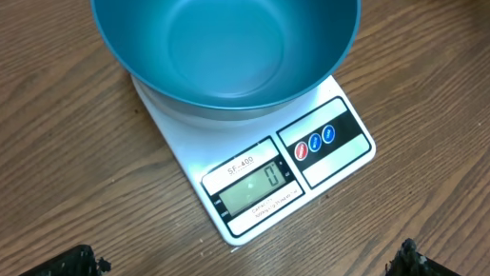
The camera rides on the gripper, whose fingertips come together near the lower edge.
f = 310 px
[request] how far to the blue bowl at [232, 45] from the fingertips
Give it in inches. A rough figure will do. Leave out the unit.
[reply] 8
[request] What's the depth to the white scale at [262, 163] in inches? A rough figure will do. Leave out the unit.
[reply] 10
